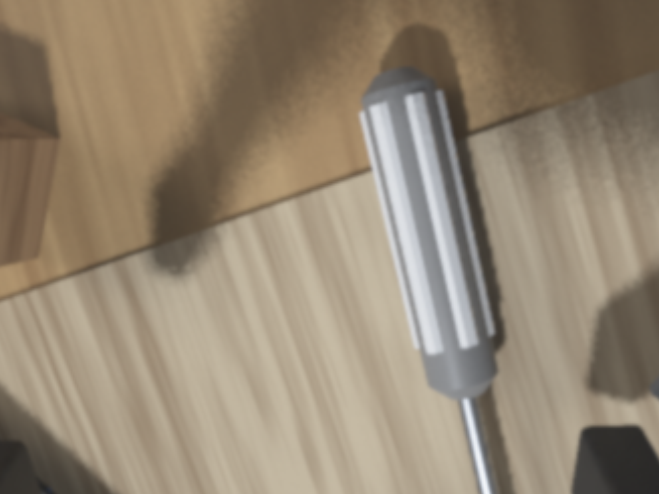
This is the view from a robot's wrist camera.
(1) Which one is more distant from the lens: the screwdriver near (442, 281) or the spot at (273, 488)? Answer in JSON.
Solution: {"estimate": "spot at (273, 488)"}
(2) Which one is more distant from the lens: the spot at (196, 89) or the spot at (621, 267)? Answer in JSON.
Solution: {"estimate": "spot at (196, 89)"}
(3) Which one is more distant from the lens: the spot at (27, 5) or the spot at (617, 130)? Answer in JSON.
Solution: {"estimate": "spot at (27, 5)"}
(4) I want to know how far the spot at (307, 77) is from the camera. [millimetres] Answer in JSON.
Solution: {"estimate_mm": 132}
